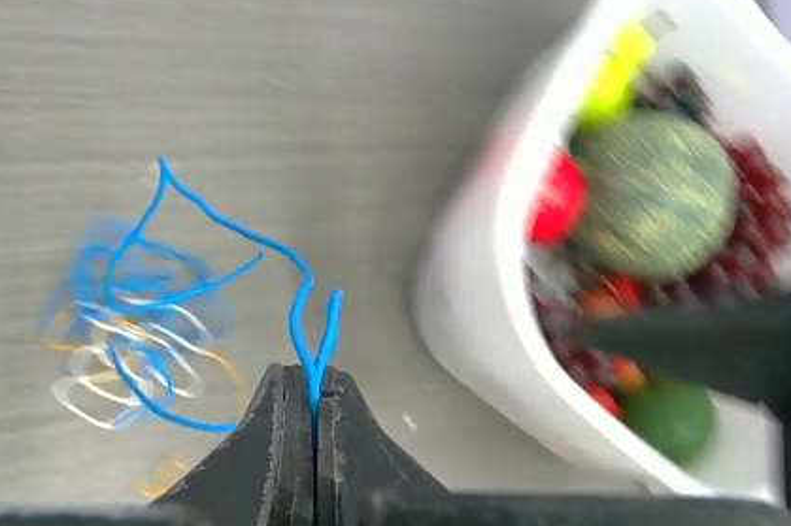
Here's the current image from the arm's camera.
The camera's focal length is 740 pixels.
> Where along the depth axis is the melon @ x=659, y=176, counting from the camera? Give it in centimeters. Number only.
50
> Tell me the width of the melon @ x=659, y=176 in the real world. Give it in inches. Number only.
4
